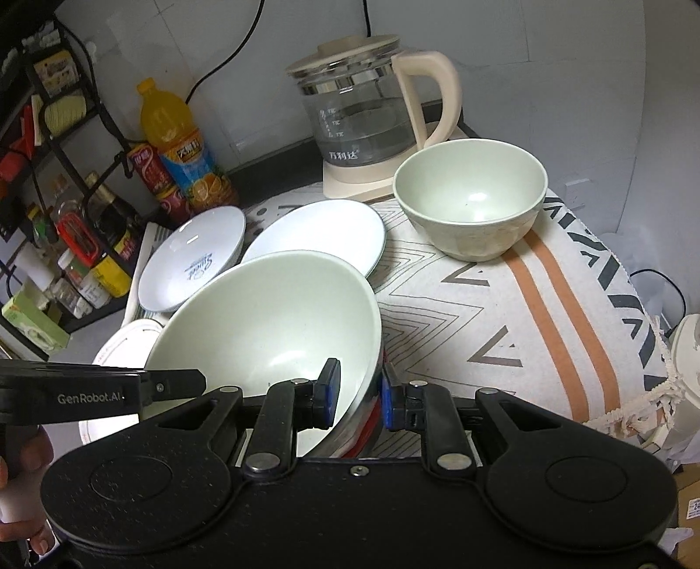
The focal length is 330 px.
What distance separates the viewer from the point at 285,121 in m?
0.51

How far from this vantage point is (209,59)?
1.284 feet

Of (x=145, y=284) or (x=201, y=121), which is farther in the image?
(x=201, y=121)

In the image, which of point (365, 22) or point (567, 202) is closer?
point (365, 22)

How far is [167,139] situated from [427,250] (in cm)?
41.8

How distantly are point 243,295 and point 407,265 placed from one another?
0.18 metres

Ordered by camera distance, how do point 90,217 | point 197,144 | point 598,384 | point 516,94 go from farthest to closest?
point 516,94 → point 197,144 → point 90,217 → point 598,384

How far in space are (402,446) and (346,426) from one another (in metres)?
0.14

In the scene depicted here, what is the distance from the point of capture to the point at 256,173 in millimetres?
544

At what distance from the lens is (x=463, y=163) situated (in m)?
0.34

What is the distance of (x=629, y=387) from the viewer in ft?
0.63

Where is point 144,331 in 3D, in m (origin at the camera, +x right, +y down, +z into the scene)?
(-0.293, 0.057, 0.373)

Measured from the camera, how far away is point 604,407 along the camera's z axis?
194mm

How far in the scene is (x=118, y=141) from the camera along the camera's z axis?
0.43 m

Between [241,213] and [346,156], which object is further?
[241,213]

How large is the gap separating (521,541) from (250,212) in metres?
0.54

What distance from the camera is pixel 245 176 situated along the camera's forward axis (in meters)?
0.55

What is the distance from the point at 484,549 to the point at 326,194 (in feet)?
1.42

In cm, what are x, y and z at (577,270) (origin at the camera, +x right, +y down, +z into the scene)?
(21.1, -1.9, 26.4)

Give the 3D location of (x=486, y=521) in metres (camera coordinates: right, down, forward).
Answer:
(0.021, 0.038, 0.040)

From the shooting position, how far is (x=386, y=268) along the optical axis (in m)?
0.34

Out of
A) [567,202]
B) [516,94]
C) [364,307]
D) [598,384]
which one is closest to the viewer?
[364,307]

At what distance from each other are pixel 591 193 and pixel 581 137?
0.20m
